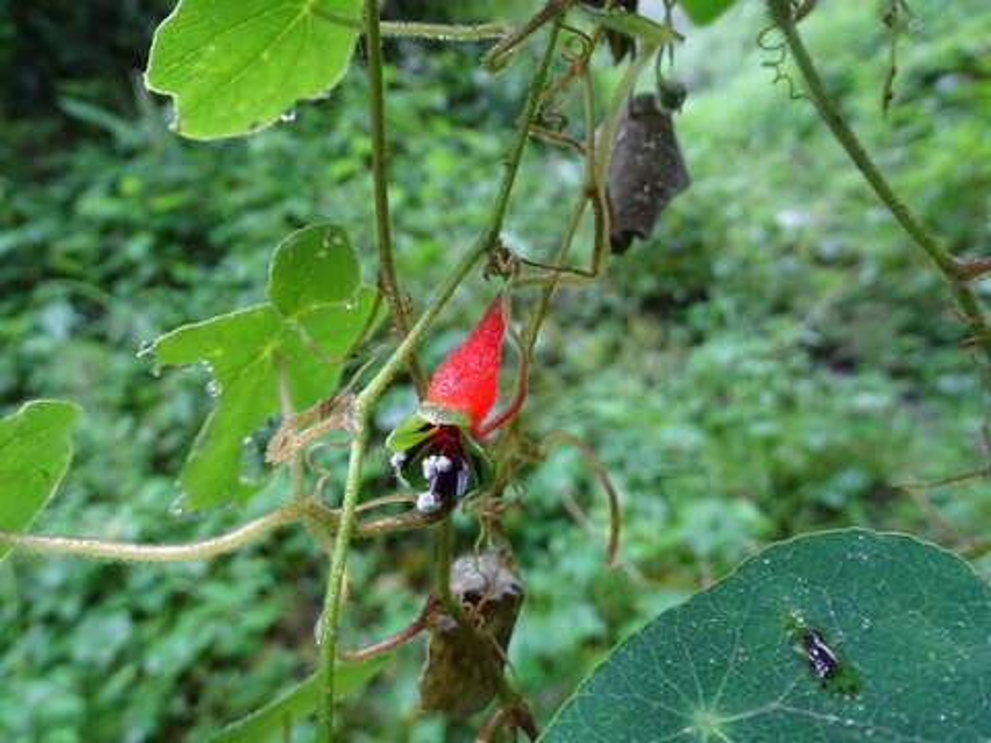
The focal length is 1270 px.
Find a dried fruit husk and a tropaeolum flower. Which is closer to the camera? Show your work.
Dried fruit husk: at (461, 647), depth: about 20.3 cm
Tropaeolum flower: at (453, 420), depth: about 18.2 cm
Compare the depths: 18.2 < 20.3
Answer: tropaeolum flower
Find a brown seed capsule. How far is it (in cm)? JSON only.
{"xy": [643, 170], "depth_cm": 24.2}
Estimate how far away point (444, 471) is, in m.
0.183
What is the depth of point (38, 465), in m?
0.209
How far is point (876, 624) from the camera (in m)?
0.171
